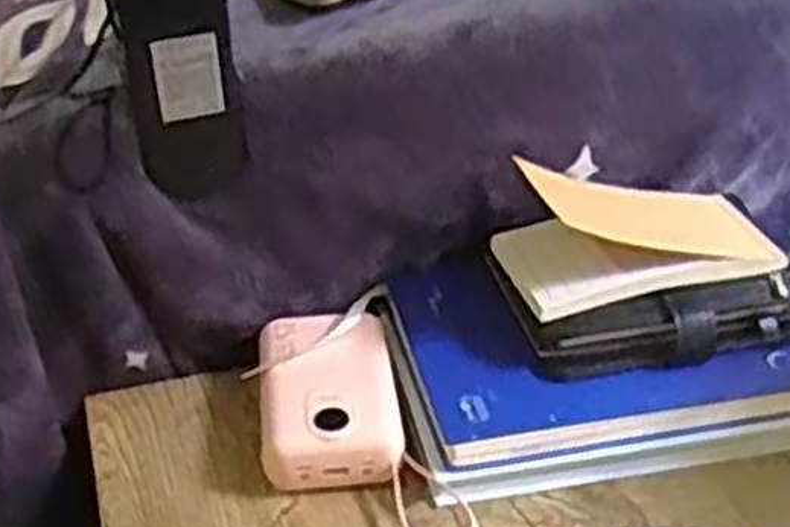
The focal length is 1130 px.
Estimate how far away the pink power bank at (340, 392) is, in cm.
58.9
